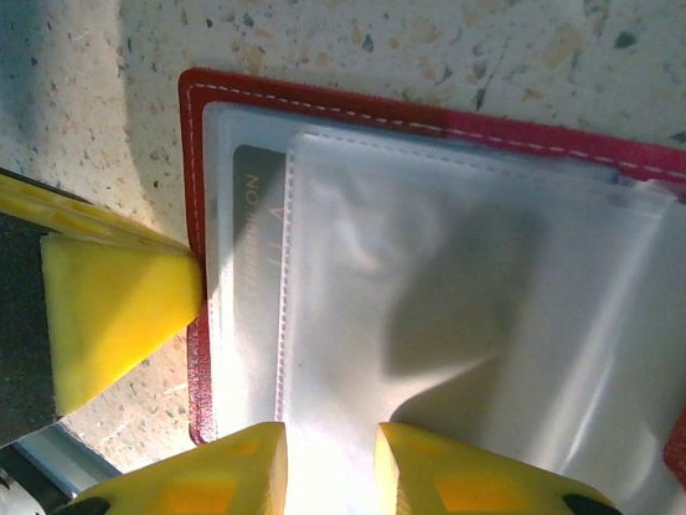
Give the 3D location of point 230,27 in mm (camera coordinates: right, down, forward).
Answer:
(-22, -44, 93)

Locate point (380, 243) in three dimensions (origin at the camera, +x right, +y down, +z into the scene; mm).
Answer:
(7, -2, 88)

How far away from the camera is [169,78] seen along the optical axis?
0.348 feet

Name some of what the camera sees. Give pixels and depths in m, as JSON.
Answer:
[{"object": "holder", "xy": [191, 138], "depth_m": 0.106}]

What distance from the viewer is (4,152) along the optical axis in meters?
0.154

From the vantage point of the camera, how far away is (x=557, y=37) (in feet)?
0.220

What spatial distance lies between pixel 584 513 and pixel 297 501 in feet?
0.290

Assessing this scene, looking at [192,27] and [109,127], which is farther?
[109,127]

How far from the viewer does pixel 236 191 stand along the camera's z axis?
10.1cm

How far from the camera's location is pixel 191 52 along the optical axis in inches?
3.95

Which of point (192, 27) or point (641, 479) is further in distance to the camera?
point (192, 27)

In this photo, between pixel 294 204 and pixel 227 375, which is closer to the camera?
pixel 294 204

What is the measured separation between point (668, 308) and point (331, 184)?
0.182 ft

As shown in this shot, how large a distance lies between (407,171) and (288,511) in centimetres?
10.3

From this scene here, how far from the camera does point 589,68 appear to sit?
0.217 ft

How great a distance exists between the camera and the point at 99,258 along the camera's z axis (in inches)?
3.46

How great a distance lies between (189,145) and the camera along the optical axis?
107 mm

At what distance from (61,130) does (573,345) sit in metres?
0.138
